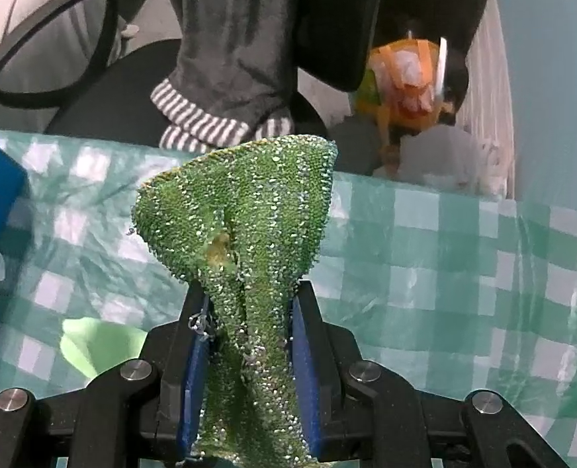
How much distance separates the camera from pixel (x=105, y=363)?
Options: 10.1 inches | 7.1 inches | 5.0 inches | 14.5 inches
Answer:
10.1 inches
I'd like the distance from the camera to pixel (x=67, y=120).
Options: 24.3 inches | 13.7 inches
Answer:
24.3 inches
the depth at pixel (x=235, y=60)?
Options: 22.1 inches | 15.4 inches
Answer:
22.1 inches
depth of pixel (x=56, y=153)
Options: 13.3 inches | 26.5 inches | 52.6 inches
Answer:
13.3 inches
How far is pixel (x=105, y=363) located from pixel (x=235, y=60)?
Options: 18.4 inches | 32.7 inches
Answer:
18.4 inches
